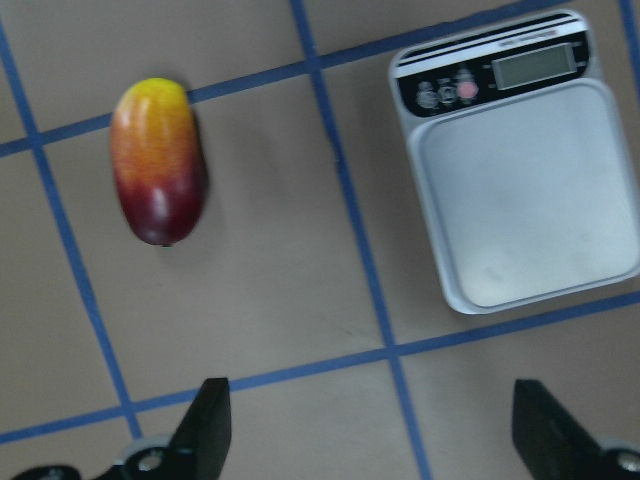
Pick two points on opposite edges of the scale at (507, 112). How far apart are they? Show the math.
True size: about 19.9 cm
Edges: (486, 30), (554, 295)
Size in the image = sqrt((554 - 486)^2 + (295 - 30)^2) = 274 px
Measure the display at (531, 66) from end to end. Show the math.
True size: about 5.8 cm
Edges: (495, 76), (572, 56)
Size in the image = sqrt((572 - 495)^2 + (76 - 56)^2) = 80 px
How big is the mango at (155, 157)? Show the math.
True size: about 11.5 cm
Edges: (139, 82), (175, 242)
Size in the image = sqrt((175 - 139)^2 + (242 - 82)^2) = 164 px
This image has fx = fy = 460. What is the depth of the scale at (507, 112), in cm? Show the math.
Depth = focal length * true size / size in the image = 460 * 19.9 / 274 = 33.4 cm
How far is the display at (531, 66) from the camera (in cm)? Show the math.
Depth = focal length * true size / size in the image = 460 * 5.8 / 80 = 33.4 cm
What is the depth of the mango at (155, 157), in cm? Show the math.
Depth = focal length * true size / size in the image = 460 * 11.5 / 164 = 32.3 cm
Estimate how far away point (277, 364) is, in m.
0.384
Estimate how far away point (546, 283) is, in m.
0.342
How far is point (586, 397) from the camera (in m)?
0.382
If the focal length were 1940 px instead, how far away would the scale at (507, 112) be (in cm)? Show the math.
Depth = focal length * true size / size in the image = 1940 * 19.9 / 274 = 140.9 cm
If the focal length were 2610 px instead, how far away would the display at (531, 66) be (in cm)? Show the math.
Depth = focal length * true size / size in the image = 2610 * 5.8 / 80 = 189.2 cm
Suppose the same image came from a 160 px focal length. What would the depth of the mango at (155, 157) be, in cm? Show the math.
Depth = focal length * true size / size in the image = 160 * 11.5 / 164 = 11.2 cm
